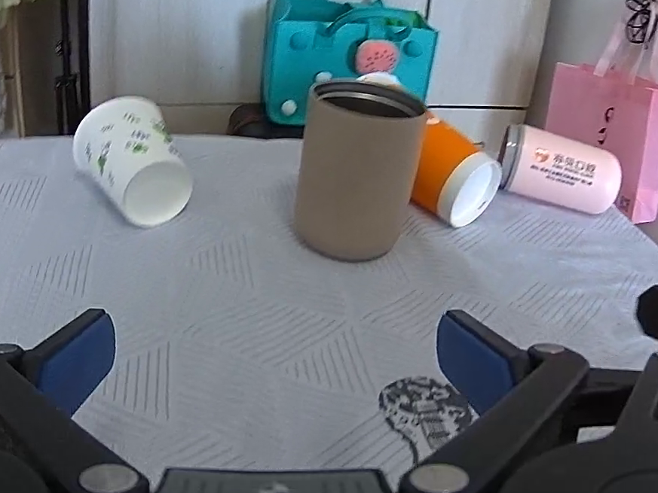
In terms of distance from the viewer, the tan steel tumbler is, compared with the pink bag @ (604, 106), closer.
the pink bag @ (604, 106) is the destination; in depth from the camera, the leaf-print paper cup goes farther
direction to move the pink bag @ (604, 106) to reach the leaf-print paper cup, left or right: left
